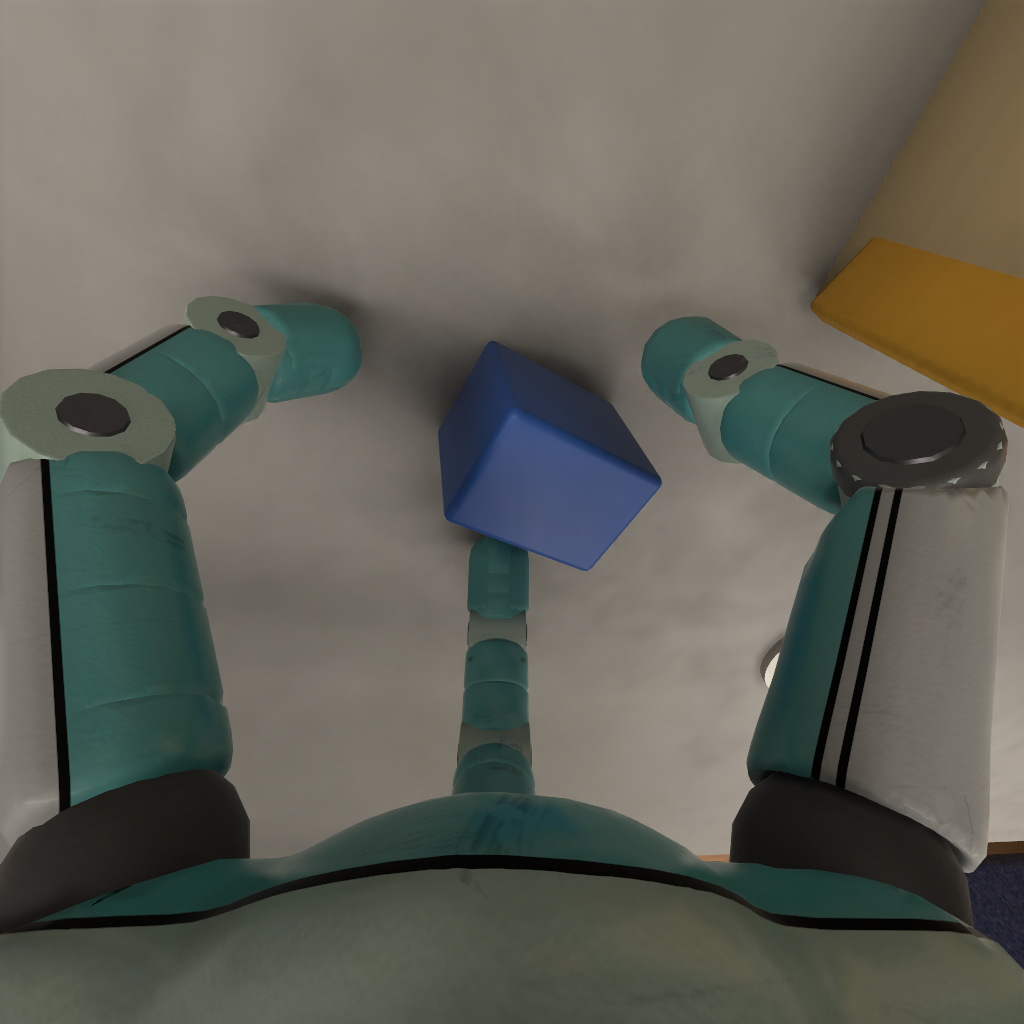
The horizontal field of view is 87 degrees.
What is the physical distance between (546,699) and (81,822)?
7.87 inches

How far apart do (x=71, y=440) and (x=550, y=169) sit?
0.101 metres

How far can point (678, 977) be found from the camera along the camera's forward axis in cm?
2.5

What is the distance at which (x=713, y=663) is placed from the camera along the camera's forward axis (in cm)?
23.2

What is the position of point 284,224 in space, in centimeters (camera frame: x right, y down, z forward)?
(-4.8, -6.0, 11.3)

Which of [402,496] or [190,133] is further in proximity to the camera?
[402,496]

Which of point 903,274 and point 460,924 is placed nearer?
point 460,924

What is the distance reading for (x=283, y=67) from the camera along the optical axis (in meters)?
0.098

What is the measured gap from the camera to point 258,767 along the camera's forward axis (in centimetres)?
22.9

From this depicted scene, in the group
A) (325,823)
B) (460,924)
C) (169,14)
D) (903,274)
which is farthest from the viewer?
(325,823)

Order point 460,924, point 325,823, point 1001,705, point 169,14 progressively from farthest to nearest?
point 1001,705 > point 325,823 > point 169,14 > point 460,924

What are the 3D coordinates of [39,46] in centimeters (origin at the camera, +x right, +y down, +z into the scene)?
(-8.1, -7.9, 9.2)

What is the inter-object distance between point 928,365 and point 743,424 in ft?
0.149

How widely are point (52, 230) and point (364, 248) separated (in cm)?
6.0

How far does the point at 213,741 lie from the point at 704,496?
154 millimetres

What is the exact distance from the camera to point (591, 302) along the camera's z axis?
132mm

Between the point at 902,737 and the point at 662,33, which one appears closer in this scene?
the point at 902,737

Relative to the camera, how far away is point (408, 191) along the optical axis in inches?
4.43

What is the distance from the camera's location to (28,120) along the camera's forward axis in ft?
0.320

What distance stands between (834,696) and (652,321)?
10.7 centimetres

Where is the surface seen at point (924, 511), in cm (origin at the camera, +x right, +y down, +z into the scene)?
(4.6, 0.0, 6.0)

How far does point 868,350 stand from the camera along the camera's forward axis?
0.151 m

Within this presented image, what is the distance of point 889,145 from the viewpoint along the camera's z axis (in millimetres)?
120
